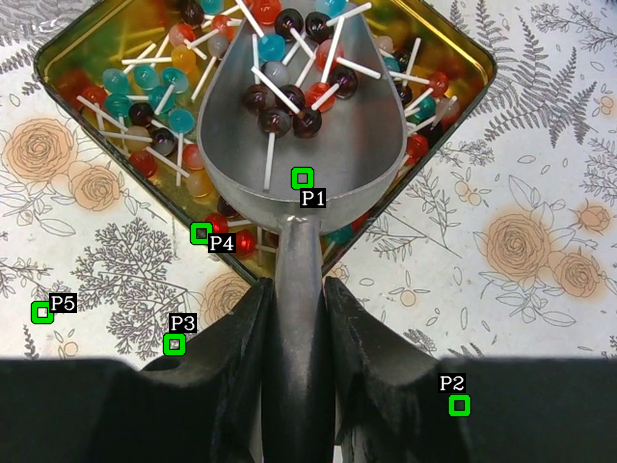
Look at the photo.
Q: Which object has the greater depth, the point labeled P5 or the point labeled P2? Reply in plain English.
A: The point labeled P5 is more distant.
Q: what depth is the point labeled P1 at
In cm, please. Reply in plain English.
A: 18.6 centimeters, roughly.
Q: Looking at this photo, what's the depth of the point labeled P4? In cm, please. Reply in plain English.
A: Depth: 19.2 centimeters.
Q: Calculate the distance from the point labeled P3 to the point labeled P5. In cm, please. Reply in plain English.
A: Somewhere around 7.3 centimeters.
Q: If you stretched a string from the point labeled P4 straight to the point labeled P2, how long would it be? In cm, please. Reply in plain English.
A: Roughly 17.1 centimeters.
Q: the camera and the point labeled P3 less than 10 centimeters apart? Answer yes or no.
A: no
